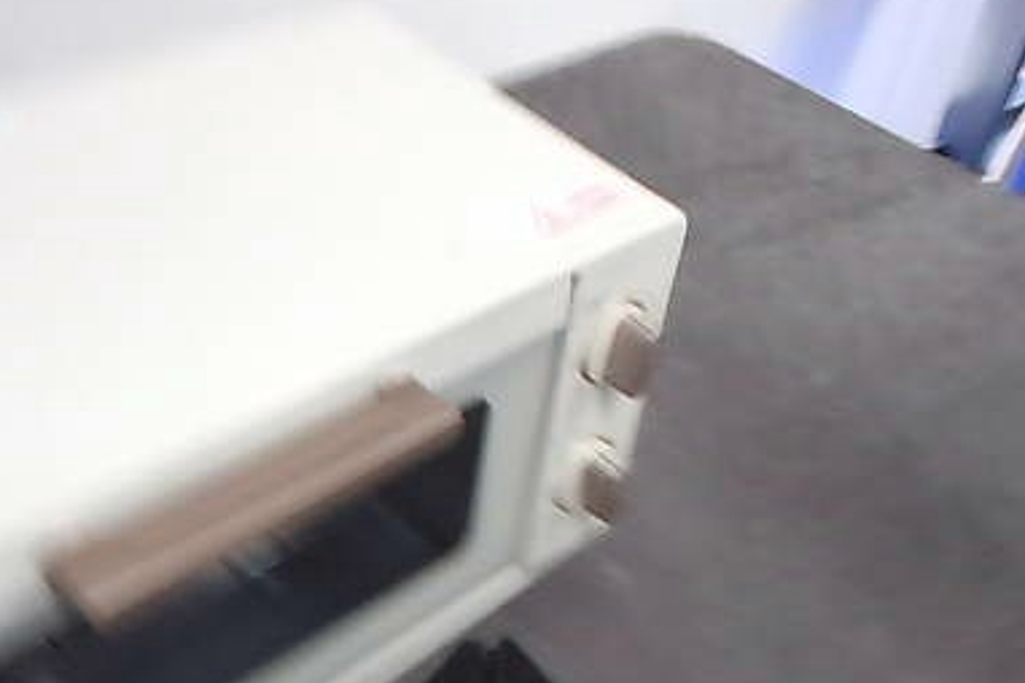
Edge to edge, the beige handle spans 22 mm.
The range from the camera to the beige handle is 338 mm.
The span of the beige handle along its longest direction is 133 mm.
